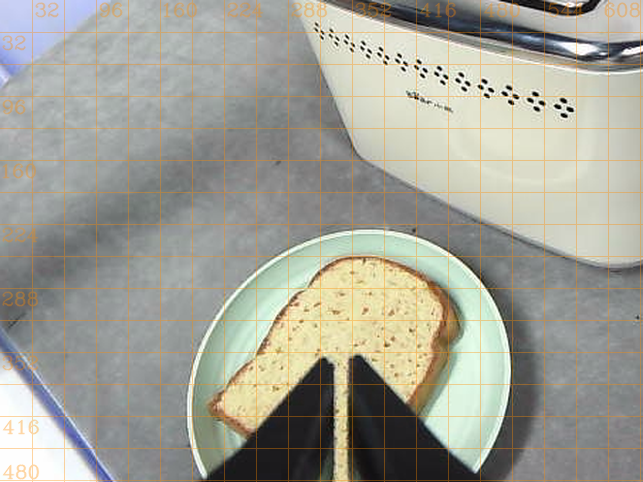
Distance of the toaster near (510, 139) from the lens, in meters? 0.333 m.
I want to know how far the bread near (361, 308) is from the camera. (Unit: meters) 0.412 m.
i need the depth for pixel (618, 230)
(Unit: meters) 0.345 m.
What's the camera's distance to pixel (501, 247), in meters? 0.429 m.
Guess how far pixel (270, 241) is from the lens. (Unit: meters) 0.499 m.
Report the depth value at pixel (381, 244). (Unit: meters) 0.439 m.
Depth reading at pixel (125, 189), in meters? 0.589 m.
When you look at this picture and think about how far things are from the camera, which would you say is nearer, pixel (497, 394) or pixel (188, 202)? Pixel (497, 394).
